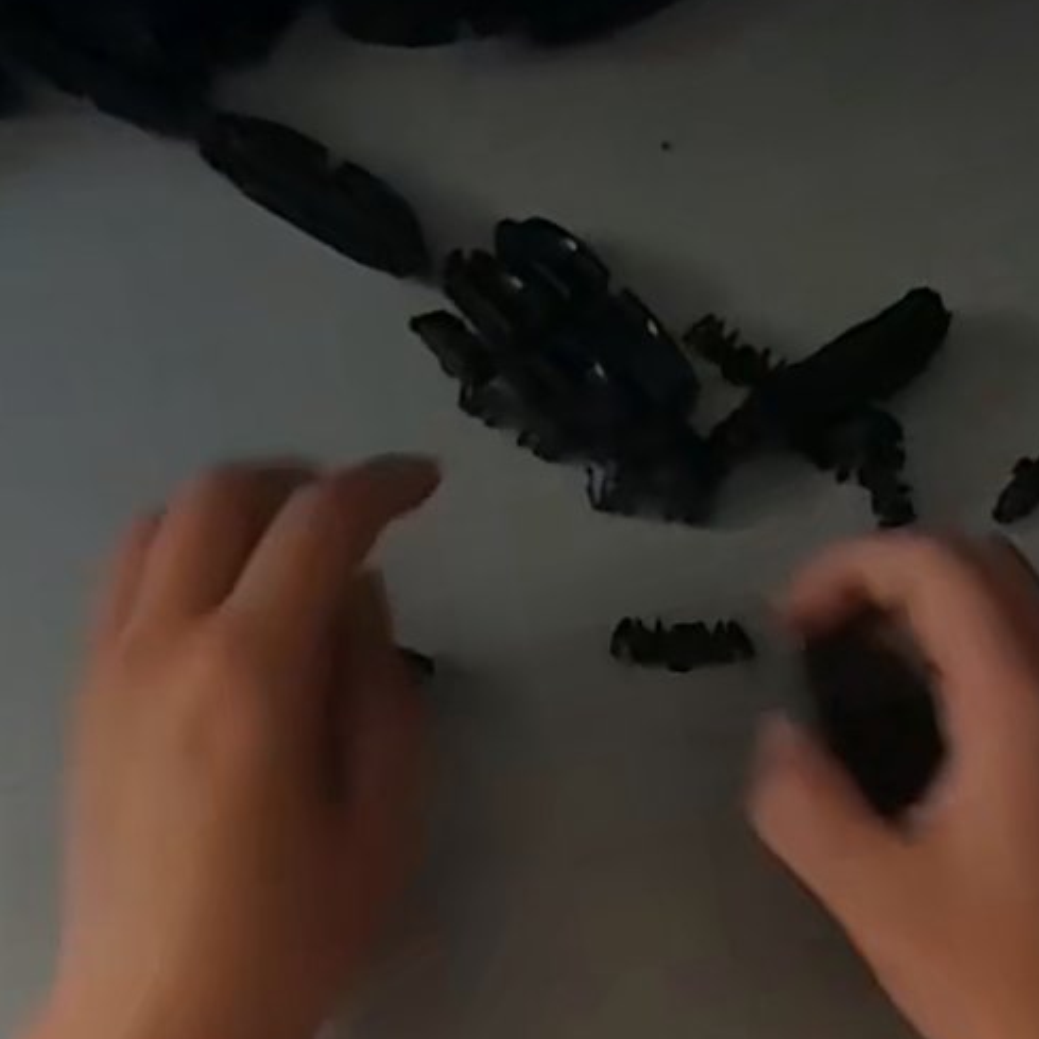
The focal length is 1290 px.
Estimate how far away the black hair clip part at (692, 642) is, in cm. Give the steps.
Endpoints: (609, 644), (755, 648)
Actual size ≈ 3.8 cm
Apparent size = √((755 − 609)² + (648 − 644)²) = 146 px
Depth = focal length × actual size ÷ apparent size = 1290 × 3.8 ÷ 146 = 33.6 cm
